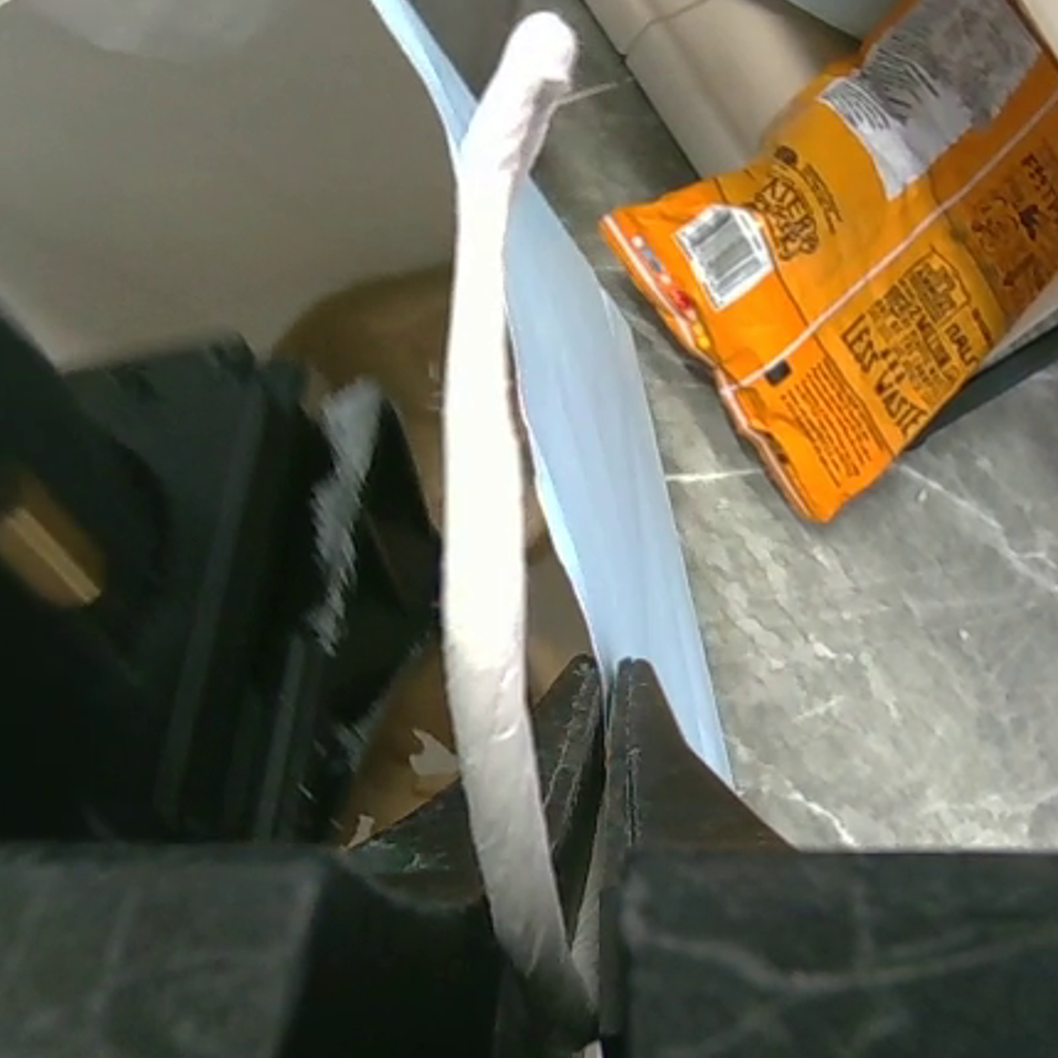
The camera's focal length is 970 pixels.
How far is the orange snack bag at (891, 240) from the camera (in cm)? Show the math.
True size: about 15.4 cm
Edge pixels: (792, 108), (983, 362)
Apparent size = sqrt((983 - 792)^2 + (362 - 108)^2) = 318 px
Depth = focal length * true size / apparent size = 970 * 15.4 / 318 = 47.0 cm
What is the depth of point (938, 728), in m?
0.505
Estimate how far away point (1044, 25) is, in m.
0.298
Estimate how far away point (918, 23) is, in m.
0.461
